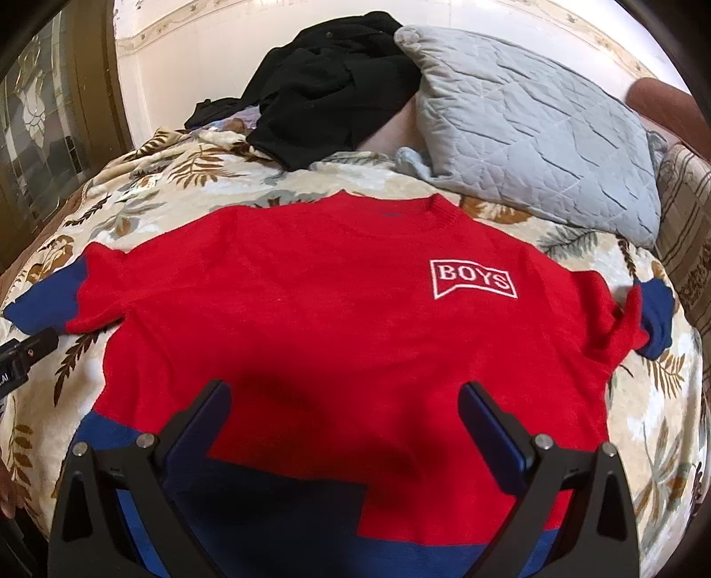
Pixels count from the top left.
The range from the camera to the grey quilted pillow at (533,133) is 0.264 metres.
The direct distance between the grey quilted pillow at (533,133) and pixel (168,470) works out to 0.488 metres.
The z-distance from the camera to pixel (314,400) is 0.154 metres.
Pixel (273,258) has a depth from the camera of 0.232 metres.
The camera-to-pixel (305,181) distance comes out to 0.357 metres.
